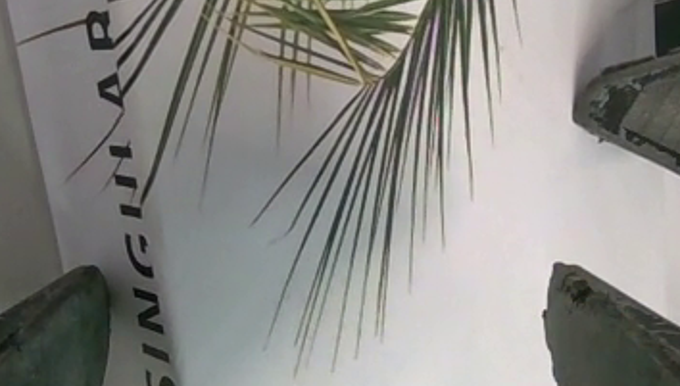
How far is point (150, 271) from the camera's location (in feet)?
0.430

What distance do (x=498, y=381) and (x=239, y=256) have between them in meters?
0.089

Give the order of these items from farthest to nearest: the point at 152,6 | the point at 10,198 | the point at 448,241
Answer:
the point at 448,241
the point at 10,198
the point at 152,6

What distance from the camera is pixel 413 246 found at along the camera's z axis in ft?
0.552

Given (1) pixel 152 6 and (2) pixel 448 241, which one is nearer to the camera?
(1) pixel 152 6

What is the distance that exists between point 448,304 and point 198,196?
70 mm

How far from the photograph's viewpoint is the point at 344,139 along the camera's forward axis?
152 mm

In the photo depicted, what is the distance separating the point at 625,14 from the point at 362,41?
0.104 metres

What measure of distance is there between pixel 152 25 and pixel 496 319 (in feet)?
0.361

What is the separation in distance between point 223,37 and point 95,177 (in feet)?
0.101

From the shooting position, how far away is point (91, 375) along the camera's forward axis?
0.444 feet

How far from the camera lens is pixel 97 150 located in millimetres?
131

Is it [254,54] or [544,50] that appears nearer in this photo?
[254,54]

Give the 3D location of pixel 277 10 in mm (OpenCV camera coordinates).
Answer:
(-10, -30, 137)

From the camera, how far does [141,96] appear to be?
12.4 centimetres

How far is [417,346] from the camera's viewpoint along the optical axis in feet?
0.566

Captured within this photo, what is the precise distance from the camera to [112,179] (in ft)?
0.430

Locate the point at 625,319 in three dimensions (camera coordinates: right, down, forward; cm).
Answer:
(3.9, 1.7, 11.3)

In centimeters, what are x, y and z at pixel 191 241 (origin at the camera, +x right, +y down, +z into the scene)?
(-2.4, 0.8, 13.2)

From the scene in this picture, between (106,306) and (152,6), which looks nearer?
(152,6)

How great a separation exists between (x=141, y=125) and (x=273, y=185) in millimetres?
27

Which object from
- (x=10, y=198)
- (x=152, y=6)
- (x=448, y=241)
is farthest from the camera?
(x=448, y=241)

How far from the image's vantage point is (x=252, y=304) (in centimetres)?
14.1
